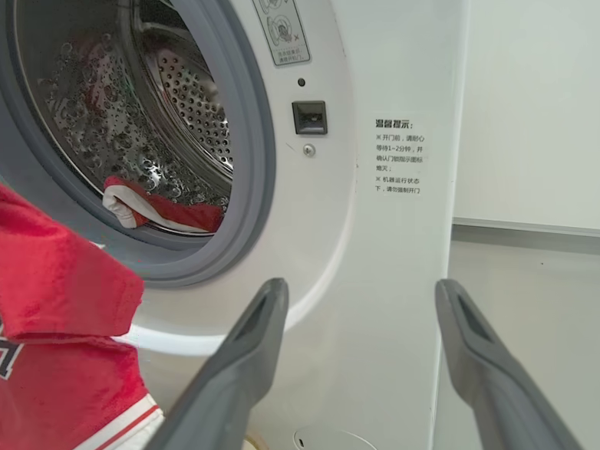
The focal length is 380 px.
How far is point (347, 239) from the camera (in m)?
0.272
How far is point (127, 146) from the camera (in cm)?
61.7
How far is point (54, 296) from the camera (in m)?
0.215
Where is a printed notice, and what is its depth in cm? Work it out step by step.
Location: (399, 132)
Opposite edges: (400, 117), (401, 197)
Span in pixels = sqrt((401 - 400)^2 + (197 - 117)^2) = 80 px
Physical span ≈ 4.7 cm
Depth = focal length * physical span / span in pixels = 380 * 4.7 / 80 = 22.3 cm
